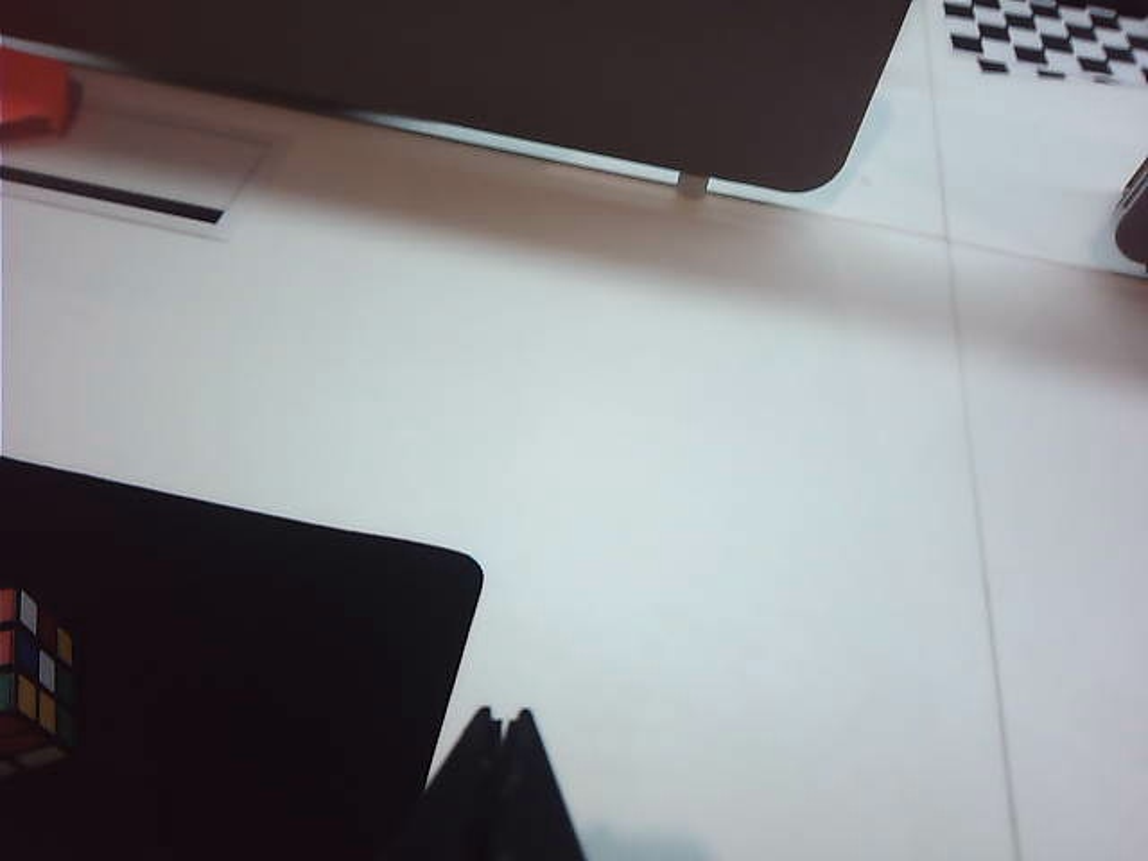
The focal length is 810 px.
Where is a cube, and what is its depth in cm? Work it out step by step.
Location: (38, 646)
Edges: (38, 603), (38, 766)
Span in pixels = 766 - 603 = 163 px
Actual span ≈ 7.0 cm
Distance = focal length · actual span / span in pixels = 810 · 7.0 / 163 = 34.8 cm
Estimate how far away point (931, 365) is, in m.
0.56
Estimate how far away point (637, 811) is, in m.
0.37
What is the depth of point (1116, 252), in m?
0.65
